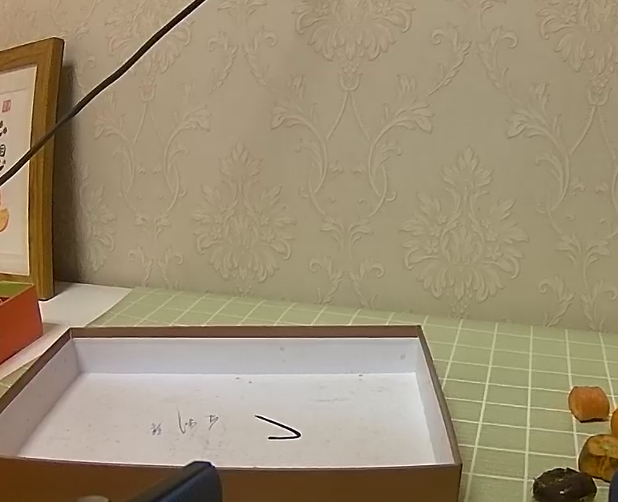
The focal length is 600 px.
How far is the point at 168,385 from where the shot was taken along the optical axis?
0.514m

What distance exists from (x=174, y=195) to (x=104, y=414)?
35.1cm

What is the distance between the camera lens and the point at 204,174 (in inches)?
28.85

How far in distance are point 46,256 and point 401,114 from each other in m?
0.491

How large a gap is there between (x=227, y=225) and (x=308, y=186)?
0.386ft

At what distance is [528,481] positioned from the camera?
0.361 m

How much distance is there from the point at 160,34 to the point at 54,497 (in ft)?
1.370

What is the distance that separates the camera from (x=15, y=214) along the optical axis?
2.503ft

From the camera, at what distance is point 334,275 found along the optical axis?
706mm

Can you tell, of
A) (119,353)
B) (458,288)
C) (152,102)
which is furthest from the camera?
(152,102)

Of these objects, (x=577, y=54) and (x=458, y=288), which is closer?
(x=577, y=54)

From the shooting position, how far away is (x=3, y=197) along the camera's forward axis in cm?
77.0

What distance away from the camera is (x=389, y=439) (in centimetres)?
41.7

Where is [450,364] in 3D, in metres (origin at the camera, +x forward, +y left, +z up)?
(0.540, -0.131, -0.106)

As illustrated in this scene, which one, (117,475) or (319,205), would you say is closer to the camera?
(117,475)

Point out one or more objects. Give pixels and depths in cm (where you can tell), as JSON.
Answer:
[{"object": "shallow brown box", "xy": [313, 497], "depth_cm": 32.0}, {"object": "cable", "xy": [129, 64]}]

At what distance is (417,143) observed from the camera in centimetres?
63.7

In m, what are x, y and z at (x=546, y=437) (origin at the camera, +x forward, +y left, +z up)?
(0.410, -0.177, -0.140)
